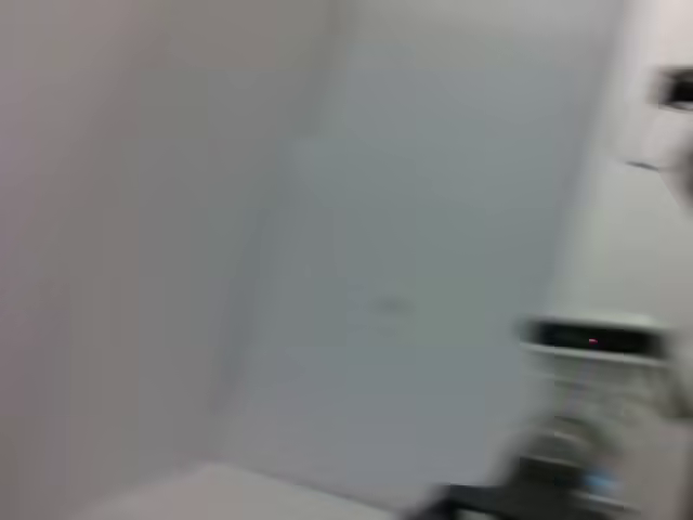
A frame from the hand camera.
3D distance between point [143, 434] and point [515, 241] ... 0.524 m.
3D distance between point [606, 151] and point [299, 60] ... 0.418 m.
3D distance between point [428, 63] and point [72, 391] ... 0.652 m.
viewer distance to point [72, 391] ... 0.603 m.
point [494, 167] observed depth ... 0.906 m.
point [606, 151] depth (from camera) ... 0.868 m.
